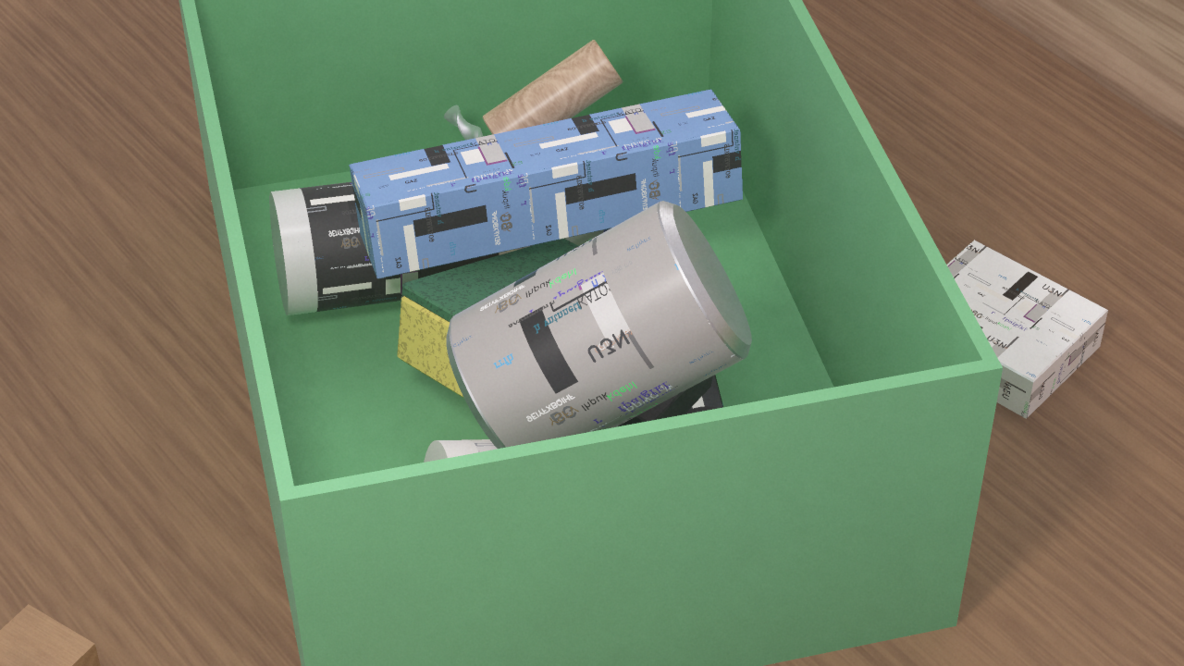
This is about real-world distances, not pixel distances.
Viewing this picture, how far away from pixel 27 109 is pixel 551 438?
0.541 metres

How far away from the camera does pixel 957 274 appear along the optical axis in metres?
1.157

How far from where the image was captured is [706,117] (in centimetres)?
107.5

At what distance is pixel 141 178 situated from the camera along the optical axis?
4.131ft

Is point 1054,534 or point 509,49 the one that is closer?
point 1054,534

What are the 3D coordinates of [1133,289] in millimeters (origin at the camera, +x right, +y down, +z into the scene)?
(294, -23, 1189)

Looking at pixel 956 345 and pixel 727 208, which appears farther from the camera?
pixel 727 208

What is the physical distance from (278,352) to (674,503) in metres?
0.316

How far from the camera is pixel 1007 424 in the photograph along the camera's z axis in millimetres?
1117

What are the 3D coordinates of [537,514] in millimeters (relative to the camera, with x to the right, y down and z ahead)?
(-22, 74, 897)

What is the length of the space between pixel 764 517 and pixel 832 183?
0.211 m

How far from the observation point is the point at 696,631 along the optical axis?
3.206 ft

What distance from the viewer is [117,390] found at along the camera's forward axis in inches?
44.72

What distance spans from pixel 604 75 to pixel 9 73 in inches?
16.57

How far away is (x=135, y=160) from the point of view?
1271 millimetres

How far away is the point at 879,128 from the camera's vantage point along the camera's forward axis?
1291 mm

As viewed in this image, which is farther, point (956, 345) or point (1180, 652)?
point (1180, 652)
